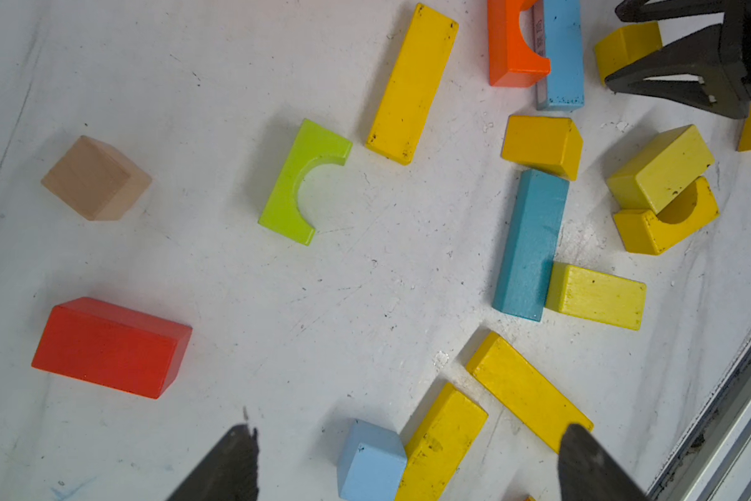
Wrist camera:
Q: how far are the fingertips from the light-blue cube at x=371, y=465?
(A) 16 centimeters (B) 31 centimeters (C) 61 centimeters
(A)
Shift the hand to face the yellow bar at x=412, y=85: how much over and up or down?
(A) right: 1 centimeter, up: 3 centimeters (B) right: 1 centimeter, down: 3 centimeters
(A)
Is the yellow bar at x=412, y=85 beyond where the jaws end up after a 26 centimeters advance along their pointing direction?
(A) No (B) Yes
(A)
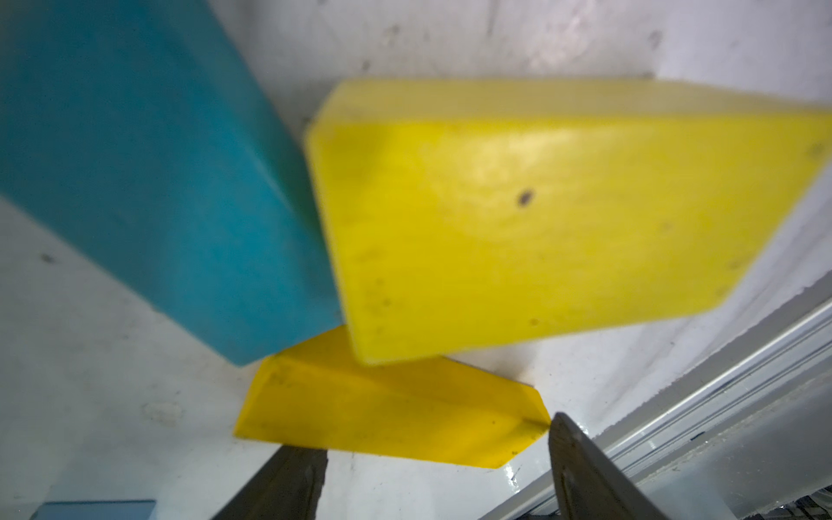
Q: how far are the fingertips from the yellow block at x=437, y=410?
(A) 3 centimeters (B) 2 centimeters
(B)
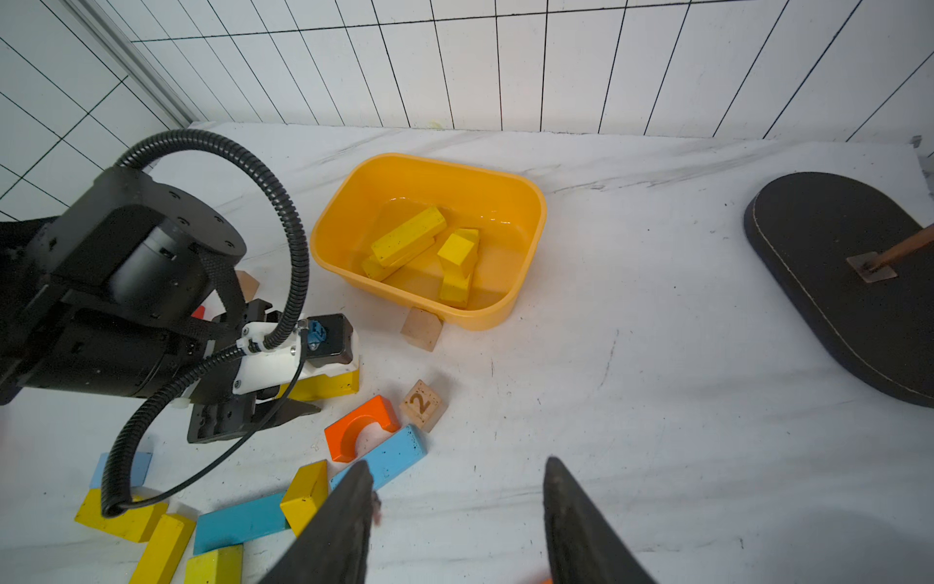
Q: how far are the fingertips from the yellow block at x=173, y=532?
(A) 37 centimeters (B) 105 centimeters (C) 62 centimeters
(A)
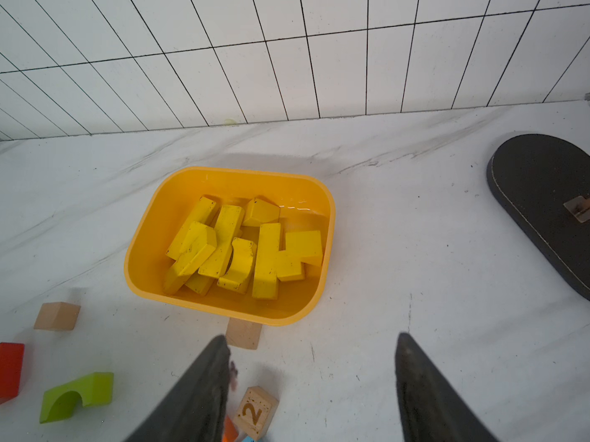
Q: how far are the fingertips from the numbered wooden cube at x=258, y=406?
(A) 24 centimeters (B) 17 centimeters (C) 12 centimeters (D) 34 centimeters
(A)
